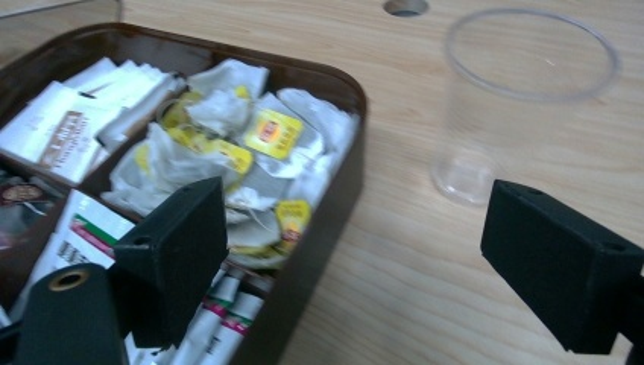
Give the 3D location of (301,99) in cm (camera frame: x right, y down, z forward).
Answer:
(-1.2, -5.1, 20.5)

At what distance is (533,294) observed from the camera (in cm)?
7.5

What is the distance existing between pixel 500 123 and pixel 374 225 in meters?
0.091

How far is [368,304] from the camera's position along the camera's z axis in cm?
17.4

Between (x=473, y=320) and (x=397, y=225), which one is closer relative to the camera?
(x=473, y=320)

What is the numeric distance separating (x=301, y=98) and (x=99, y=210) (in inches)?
4.89

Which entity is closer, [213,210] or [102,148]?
[213,210]

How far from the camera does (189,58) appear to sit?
0.245 meters

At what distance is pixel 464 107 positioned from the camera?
147 mm

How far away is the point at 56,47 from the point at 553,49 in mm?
329

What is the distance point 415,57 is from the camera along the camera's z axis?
0.304m

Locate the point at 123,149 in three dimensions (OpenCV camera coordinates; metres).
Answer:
(-0.111, -0.018, 0.184)

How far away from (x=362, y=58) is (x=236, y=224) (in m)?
0.217

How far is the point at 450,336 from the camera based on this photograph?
162mm

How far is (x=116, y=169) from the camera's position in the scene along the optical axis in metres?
0.179

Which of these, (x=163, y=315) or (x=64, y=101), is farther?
(x=64, y=101)

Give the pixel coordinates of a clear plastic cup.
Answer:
(524, 98)

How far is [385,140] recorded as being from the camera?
24.4cm
